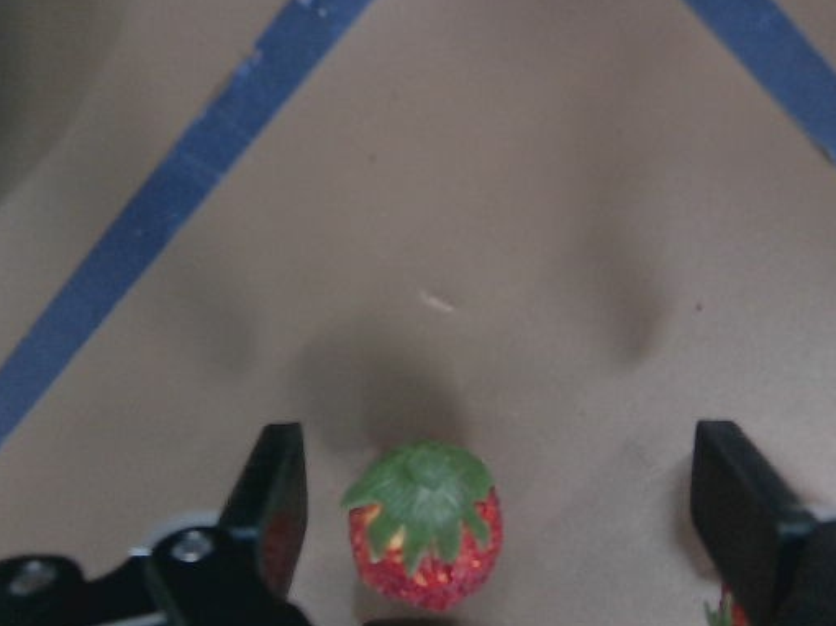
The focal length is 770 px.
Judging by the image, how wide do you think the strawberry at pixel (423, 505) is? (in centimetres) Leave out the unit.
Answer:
3.0
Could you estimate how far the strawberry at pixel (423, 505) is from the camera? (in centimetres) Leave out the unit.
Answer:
14.7
